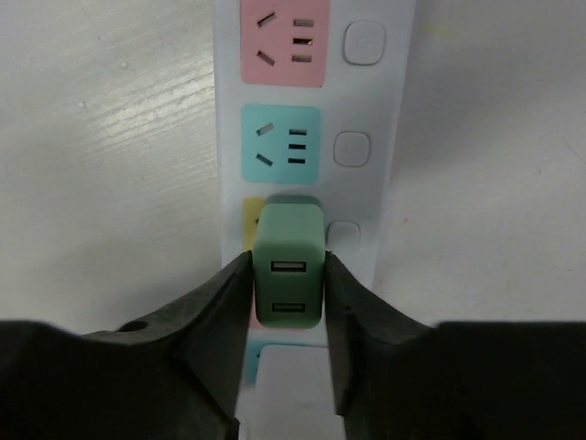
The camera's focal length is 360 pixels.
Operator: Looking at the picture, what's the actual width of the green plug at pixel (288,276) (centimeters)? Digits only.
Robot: 2.6
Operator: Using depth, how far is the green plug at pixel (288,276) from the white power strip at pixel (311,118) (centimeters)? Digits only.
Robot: 6.5
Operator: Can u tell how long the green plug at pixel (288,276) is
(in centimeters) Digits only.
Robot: 5.5
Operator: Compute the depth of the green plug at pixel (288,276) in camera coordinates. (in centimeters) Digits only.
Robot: 13.4
